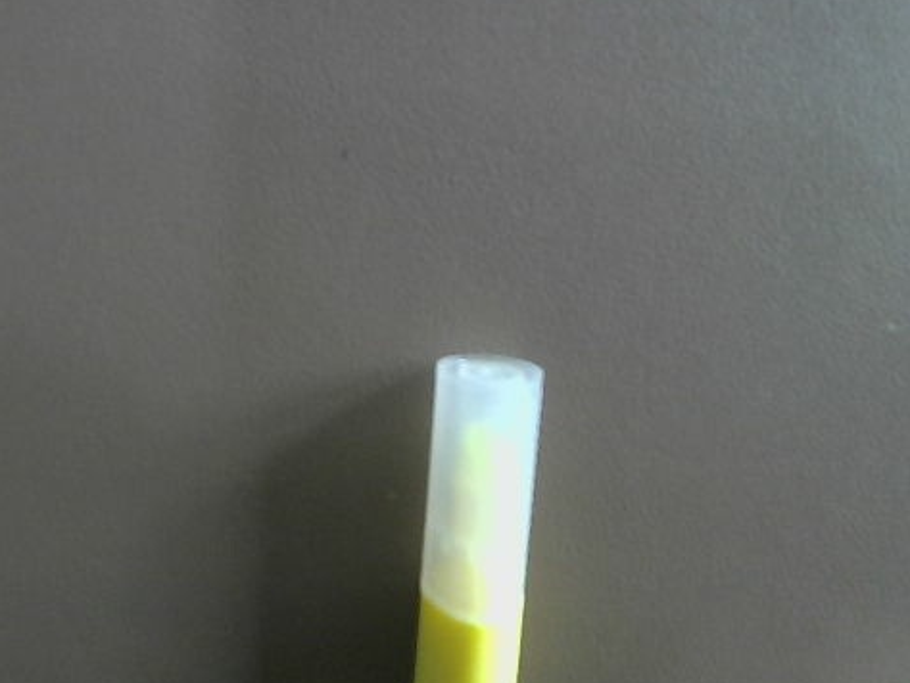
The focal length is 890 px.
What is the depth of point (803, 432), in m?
0.140
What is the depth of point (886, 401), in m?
0.140
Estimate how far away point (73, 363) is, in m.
0.133
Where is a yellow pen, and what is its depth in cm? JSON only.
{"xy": [488, 394], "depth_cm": 12.6}
